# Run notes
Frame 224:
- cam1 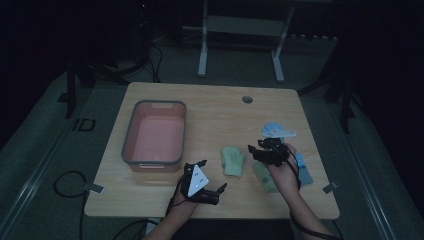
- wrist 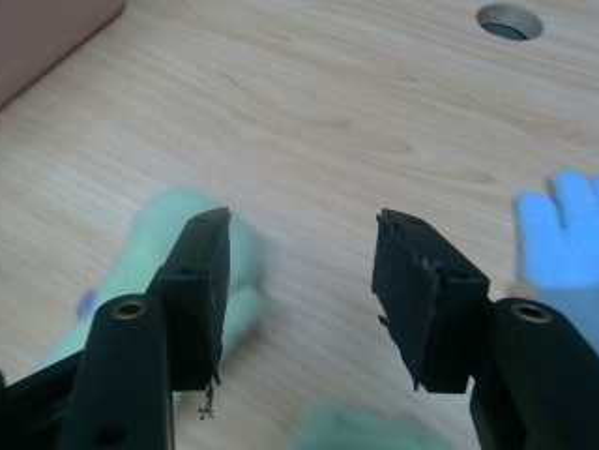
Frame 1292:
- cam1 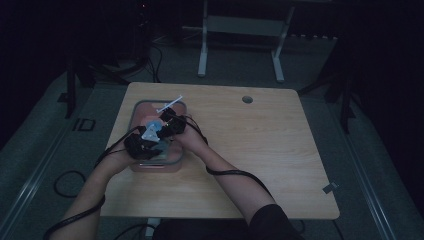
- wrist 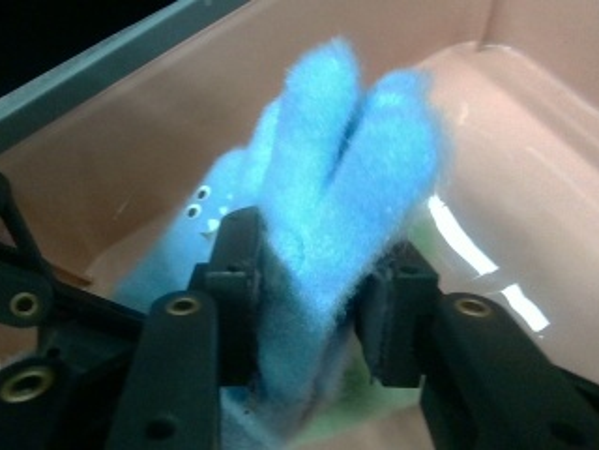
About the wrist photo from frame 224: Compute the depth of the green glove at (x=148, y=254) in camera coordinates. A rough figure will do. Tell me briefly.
19 centimeters from the camera.
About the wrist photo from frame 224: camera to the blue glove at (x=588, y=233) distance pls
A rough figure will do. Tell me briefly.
22 centimeters from the camera.
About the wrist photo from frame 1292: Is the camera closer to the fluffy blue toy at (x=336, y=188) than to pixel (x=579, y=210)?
Yep.
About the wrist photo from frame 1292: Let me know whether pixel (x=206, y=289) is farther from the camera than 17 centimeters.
Nope.
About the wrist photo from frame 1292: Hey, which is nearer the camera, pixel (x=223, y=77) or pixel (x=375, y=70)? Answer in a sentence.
Pixel (x=223, y=77) is closer.
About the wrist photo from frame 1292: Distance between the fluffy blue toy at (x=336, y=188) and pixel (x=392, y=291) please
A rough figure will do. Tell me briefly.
About 2 centimeters apart.
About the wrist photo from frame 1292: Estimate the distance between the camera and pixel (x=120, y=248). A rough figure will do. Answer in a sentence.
It's roughly 20 centimeters from the lens.
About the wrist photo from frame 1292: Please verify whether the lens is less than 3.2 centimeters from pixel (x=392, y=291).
Nope.
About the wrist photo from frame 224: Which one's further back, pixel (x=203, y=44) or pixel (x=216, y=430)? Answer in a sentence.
Pixel (x=203, y=44) is farther.
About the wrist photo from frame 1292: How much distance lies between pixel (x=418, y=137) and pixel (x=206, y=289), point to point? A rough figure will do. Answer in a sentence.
I'd say 5 centimeters.
